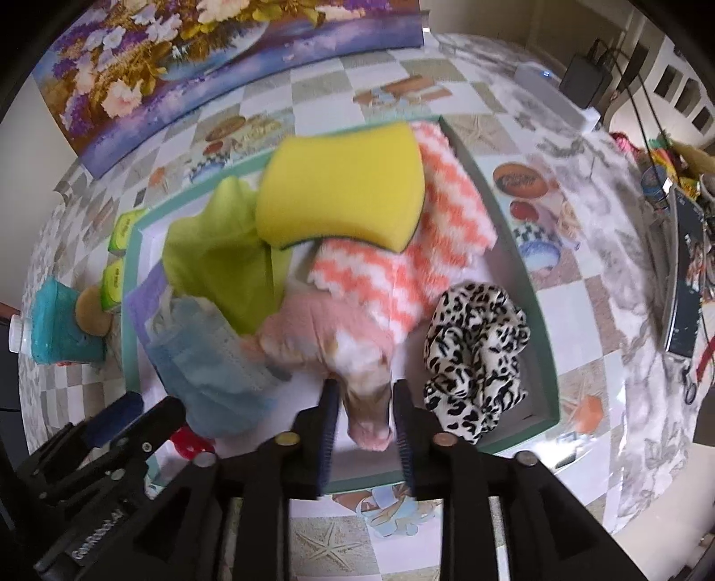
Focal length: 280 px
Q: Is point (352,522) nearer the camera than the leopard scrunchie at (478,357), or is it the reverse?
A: The leopard scrunchie at (478,357).
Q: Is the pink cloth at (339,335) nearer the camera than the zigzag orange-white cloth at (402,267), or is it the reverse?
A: The pink cloth.
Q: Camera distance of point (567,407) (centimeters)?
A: Approximately 14.7 centimeters.
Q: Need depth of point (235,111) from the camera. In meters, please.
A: 0.238 meters.
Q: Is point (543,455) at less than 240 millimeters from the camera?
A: Yes
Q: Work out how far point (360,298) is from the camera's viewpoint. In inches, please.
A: Around 5.7 inches.
